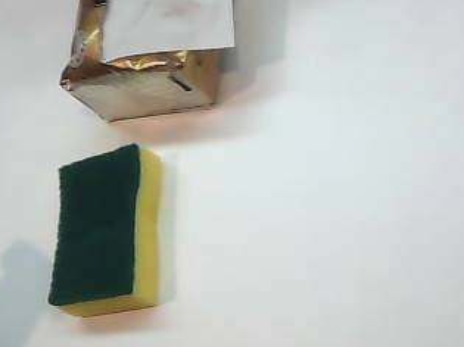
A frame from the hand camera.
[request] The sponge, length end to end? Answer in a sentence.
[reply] Physically, the sponge is about 107 mm in length.
